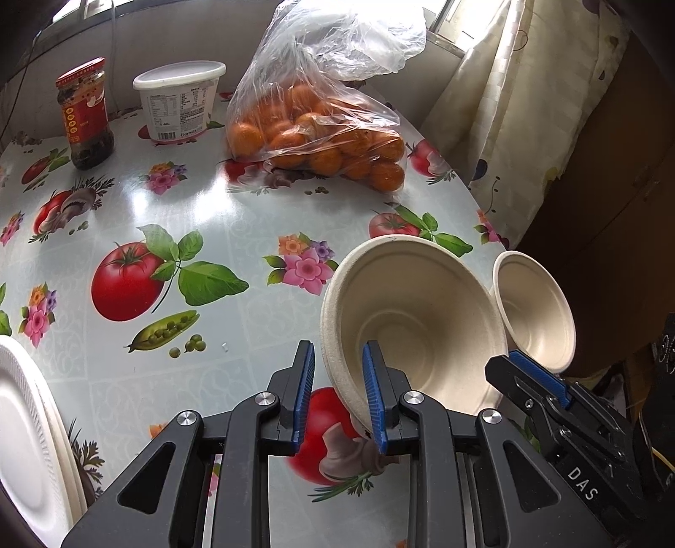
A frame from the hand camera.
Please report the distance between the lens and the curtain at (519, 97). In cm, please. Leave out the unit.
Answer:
24.9
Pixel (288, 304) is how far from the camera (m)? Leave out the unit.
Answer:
0.178
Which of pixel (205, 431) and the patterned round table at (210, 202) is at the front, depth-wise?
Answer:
pixel (205, 431)
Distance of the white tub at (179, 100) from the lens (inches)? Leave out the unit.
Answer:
7.5
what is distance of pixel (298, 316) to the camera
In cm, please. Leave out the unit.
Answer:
17.5
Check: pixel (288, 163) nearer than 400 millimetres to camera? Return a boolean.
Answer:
true
